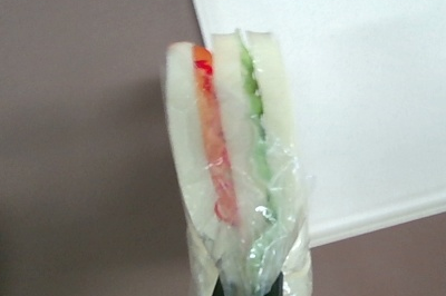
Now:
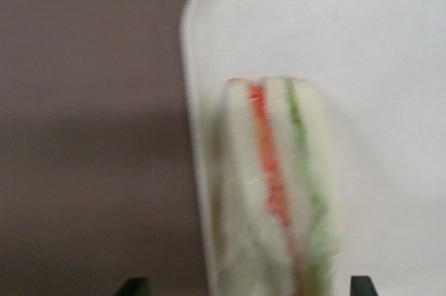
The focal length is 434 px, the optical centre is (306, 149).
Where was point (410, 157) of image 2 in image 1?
[375, 44]
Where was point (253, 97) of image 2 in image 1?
moved
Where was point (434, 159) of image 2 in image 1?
[393, 44]
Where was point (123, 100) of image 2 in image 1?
[146, 31]
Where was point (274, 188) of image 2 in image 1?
moved
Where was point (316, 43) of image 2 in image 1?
out of view
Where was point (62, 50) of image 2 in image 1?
out of view
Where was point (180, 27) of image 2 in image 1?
out of view
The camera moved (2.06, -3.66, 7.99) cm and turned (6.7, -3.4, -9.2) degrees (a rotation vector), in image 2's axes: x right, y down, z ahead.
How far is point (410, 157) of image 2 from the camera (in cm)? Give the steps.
Match in image 1: (375, 44)
Lens distortion: small
With the camera's turn undone = (375, 44) rotated by (-6.7, 3.4, 9.2) degrees = (412, 110)
Disparity in y = 110 - 157 = -47 px
Pixels from centre = 110 - 149 = -39 px
Depth = (focal length * move down - pixels from centre * move ahead) / disparity = (434 * (-3.66) - (-39) * 7.99) / (-47) = (-1588.44 - (-311.61)) / (-47) = -1276.83 / (-47) = 27.2 cm
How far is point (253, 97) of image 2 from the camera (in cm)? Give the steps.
Match in image 1: it moved, so can't triangulate
Depth by eye ≈ 23.1 cm
